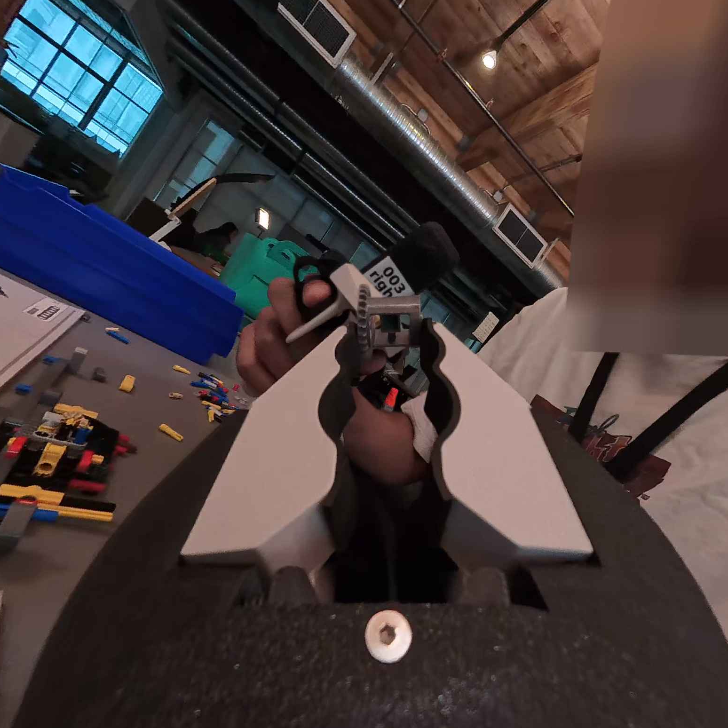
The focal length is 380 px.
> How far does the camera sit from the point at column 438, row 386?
about 4.1 inches
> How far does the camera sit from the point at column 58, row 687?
about 2.0 inches
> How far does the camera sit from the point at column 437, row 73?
about 145.7 inches
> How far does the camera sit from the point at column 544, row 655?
about 1.8 inches
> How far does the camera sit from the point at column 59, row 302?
about 18.1 inches
